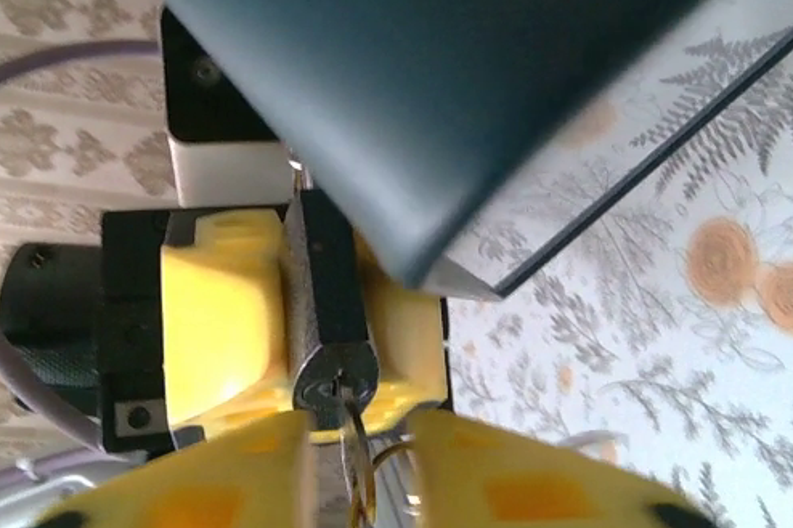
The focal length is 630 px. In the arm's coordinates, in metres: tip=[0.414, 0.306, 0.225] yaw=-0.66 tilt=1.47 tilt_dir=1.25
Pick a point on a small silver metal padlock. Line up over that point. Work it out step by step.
Small silver metal padlock: pixel (325, 324)
Going straight down, the gripper lands: right of the image
Gap right in the image: about 0.011 m (measured in the arm's xy plane; from this camera angle, the point appears left of the landing spot)
Gap up in the image: about 0.012 m
Image right, in the arm's axes = (cos(yaw), sin(yaw)) = (cos(-0.66), sin(-0.66)) = (0.790, -0.613)
Image up, in the arm's axes = (-sin(yaw), cos(yaw)) = (0.613, 0.790)
Move = gap right * image right + gap up * image up = 0.011 * (0.790, -0.613) + 0.012 * (0.613, 0.790) = (0.016, 0.003) m
Target = tip + move = (0.414, 0.306) + (0.016, 0.003) = (0.430, 0.309) m
Distance to move = sqrt(0.016^2 + 0.003^2) = 0.016 m
Lined up before moving (within 0.02 m)? 0.016 < 0.02, so yes
